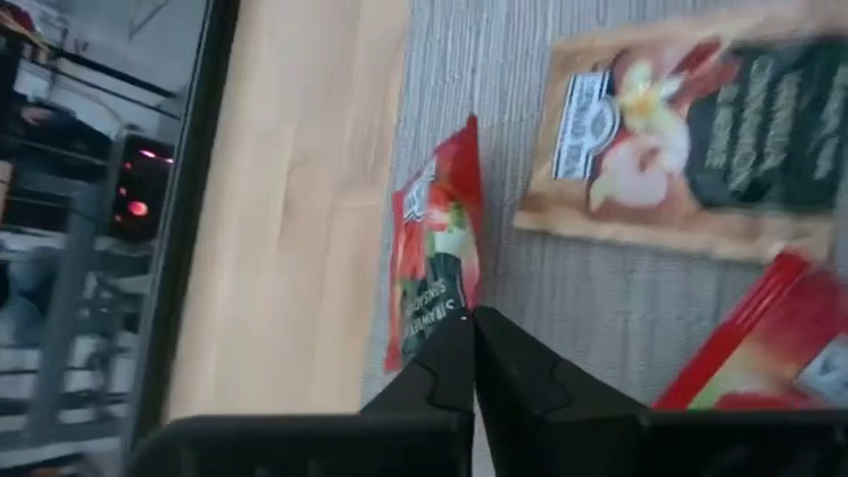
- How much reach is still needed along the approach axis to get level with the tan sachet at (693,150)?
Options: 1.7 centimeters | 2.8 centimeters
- 1.7 centimeters
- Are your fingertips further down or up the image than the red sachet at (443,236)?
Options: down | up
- down
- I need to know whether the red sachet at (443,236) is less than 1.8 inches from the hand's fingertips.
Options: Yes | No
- Yes
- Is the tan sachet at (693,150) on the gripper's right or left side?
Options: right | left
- right
